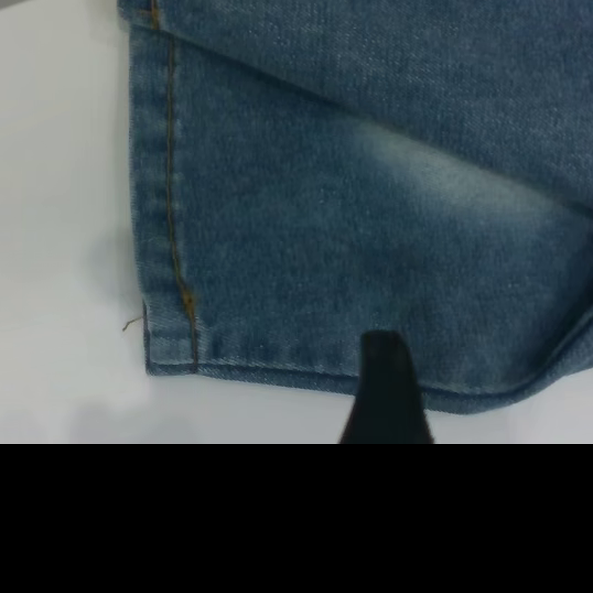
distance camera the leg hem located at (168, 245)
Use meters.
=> Roughly 0.236 m from the viewpoint.
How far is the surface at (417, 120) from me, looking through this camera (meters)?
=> Estimated at 0.241 m.
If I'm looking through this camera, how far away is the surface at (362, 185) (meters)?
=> The depth is 0.246 m.
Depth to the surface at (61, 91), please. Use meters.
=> 0.249 m, roughly.
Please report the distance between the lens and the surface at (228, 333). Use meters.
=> 0.238 m from the camera.
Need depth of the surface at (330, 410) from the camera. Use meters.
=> I'd estimate 0.242 m.
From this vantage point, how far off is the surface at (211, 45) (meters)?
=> It's roughly 0.239 m from the lens.
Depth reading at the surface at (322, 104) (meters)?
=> Maybe 0.249 m.
